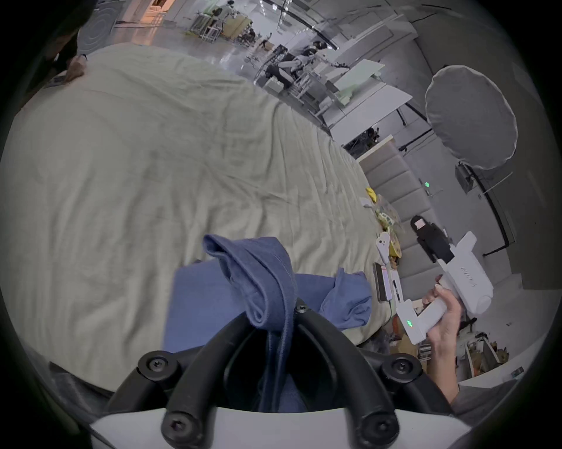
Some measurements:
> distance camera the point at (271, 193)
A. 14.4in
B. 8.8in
A
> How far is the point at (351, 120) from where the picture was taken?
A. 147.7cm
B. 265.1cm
B
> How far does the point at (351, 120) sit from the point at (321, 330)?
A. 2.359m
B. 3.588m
B
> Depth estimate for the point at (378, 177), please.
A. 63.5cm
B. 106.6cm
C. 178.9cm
B
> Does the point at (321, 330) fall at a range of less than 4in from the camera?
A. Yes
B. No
A
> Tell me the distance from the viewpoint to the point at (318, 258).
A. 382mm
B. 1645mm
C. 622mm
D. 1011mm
A
